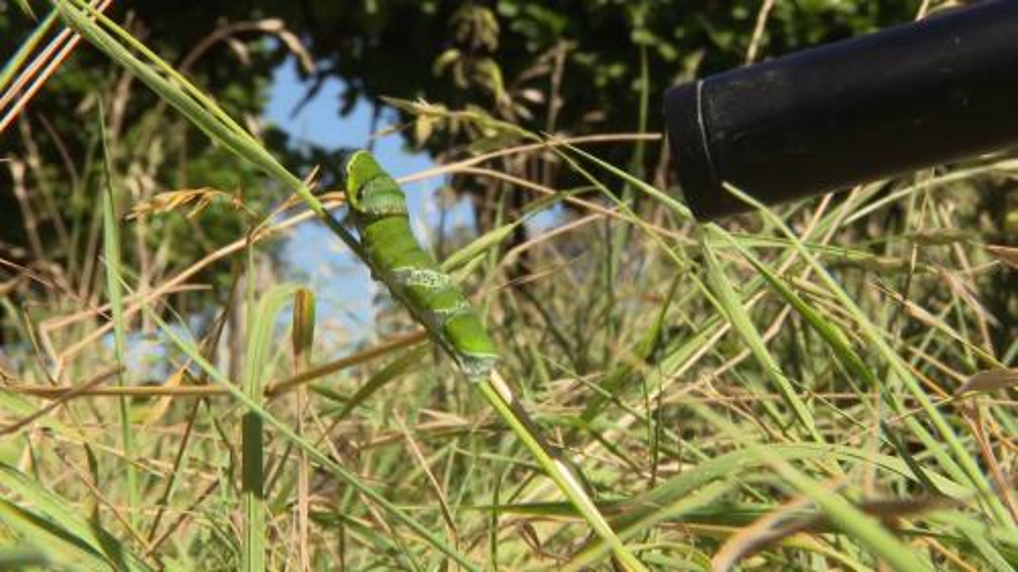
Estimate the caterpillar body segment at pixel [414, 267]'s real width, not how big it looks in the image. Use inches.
0.3 in
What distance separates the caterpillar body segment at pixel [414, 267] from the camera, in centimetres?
36.6 cm
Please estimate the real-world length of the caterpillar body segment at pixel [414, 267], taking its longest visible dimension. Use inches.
1.7 in
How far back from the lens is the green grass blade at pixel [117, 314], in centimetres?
41.2 cm
